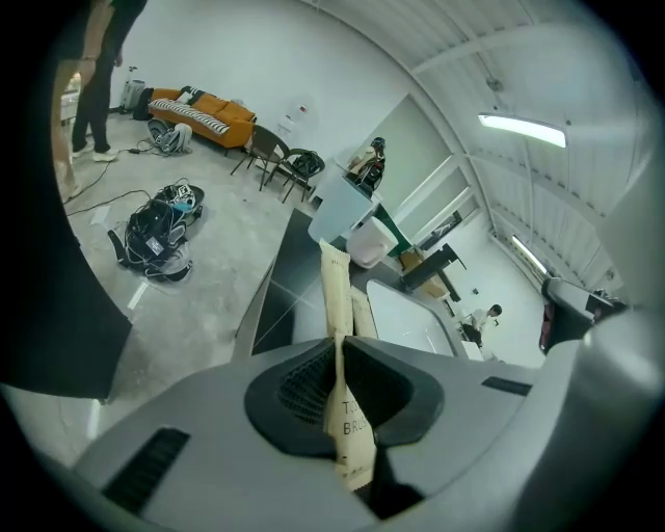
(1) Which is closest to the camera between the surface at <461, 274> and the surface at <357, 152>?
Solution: The surface at <357, 152>.
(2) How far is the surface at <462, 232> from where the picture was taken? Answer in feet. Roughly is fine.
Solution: 12 feet.
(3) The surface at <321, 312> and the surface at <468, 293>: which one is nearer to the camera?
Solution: The surface at <321, 312>.
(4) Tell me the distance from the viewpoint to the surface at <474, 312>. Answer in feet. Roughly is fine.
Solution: 11 feet.
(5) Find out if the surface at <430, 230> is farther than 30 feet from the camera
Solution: No.
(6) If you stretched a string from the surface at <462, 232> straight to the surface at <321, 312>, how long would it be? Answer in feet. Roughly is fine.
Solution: 16 feet.
